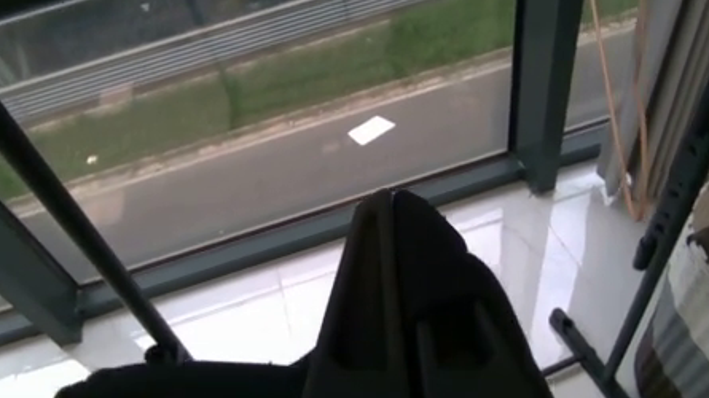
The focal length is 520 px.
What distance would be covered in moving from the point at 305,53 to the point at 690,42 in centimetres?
89.2

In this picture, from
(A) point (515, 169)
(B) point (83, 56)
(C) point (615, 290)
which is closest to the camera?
(B) point (83, 56)

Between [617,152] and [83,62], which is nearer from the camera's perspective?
[83,62]

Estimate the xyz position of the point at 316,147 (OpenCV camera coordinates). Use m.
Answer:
(-0.108, -0.143, 1.454)

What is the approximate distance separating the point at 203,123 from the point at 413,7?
59.0cm

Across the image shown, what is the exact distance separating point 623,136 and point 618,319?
1.621ft

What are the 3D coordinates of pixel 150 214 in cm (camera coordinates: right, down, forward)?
(-57.0, 4.2, 144.0)

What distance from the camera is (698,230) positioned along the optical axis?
41.59 inches

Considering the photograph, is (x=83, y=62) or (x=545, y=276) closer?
(x=83, y=62)

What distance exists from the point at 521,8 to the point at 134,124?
1019 mm

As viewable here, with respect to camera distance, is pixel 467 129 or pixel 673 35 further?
pixel 467 129

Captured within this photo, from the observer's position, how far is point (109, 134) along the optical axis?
1.252 meters

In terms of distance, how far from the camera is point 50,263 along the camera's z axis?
1.409 metres

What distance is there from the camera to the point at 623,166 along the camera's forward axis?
4.815ft

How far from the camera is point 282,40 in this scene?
123.4cm

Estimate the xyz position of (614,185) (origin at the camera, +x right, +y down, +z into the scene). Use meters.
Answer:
(0.756, -0.039, 1.528)

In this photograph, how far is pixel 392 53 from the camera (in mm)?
1341

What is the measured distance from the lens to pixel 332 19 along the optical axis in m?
1.236

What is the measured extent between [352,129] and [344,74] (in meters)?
0.173

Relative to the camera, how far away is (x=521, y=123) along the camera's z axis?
157.4 cm

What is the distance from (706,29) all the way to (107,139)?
142.6cm

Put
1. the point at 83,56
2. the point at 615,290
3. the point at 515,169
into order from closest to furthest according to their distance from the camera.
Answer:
the point at 83,56
the point at 615,290
the point at 515,169

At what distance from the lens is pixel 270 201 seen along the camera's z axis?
1533mm
